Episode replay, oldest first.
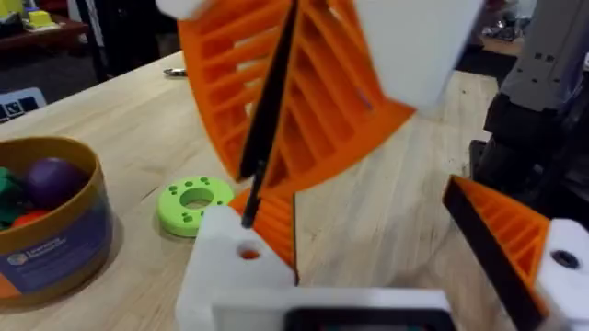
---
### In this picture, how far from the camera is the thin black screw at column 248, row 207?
~14 centimeters

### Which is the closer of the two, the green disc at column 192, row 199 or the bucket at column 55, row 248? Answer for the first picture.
the bucket

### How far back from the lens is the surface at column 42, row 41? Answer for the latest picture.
~132 centimeters

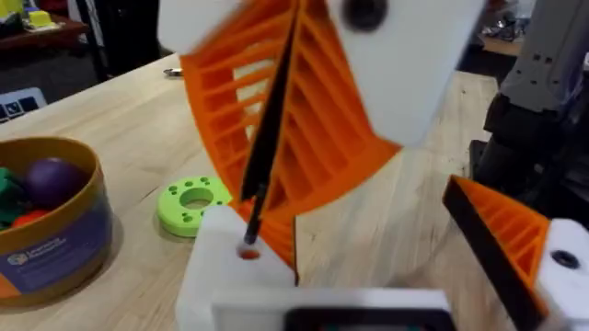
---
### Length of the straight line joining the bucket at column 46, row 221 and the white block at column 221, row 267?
~21 centimeters

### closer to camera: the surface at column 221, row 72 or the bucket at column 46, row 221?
the surface at column 221, row 72

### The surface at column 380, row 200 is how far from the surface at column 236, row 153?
~33 centimeters

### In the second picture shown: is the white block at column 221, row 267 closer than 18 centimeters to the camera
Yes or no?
yes

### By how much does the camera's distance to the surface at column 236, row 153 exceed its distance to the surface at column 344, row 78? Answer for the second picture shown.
~4 centimeters

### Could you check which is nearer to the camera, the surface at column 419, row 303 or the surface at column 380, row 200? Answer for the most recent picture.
the surface at column 419, row 303

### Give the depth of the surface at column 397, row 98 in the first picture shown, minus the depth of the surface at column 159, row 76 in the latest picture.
-63 centimeters

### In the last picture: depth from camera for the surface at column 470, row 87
~77 centimeters

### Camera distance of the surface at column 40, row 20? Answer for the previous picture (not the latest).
~136 centimeters

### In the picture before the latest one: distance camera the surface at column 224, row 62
~12 centimeters

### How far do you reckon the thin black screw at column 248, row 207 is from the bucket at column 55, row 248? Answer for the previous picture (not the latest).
~22 centimeters

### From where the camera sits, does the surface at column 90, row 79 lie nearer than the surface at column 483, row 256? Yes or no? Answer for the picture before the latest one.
no

